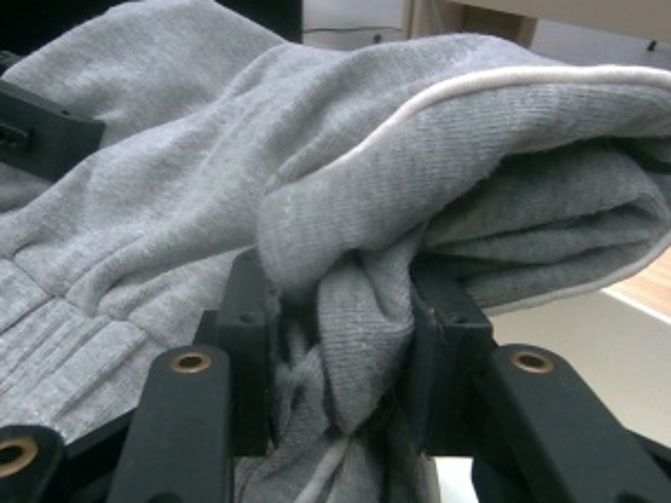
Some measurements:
estimated depth of the garment at pixel 184,207: 11.3cm
point 180,116 distance from viewpoint: 15.0cm
farther object (point 574,162 | the white box at pixel 616,360): the white box at pixel 616,360
point 362,462 or point 34,63 farther away: point 34,63
estimated 3D distance, the white box at pixel 616,360 to the garment at pixel 184,207: 20.7cm
point 273,231 camera depth: 8.7cm
distance camera to point 129,388: 10.2cm
